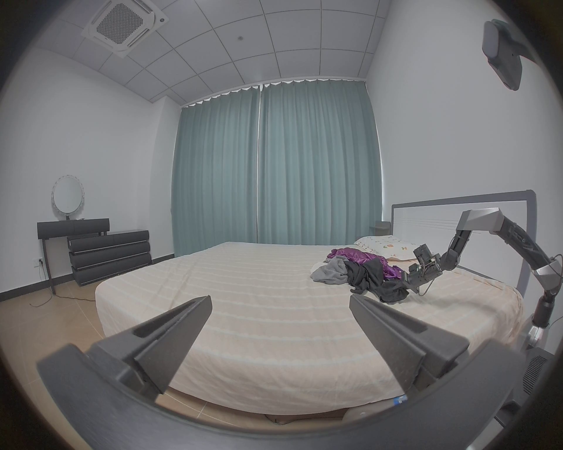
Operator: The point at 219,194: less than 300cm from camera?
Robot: yes
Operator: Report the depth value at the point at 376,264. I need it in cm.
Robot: 66.6cm
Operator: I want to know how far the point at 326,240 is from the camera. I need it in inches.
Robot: 76.0in
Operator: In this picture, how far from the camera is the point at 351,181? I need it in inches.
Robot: 72.5in
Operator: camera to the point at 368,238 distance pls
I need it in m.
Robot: 1.405m
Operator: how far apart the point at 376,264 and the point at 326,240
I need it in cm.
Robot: 127.1cm
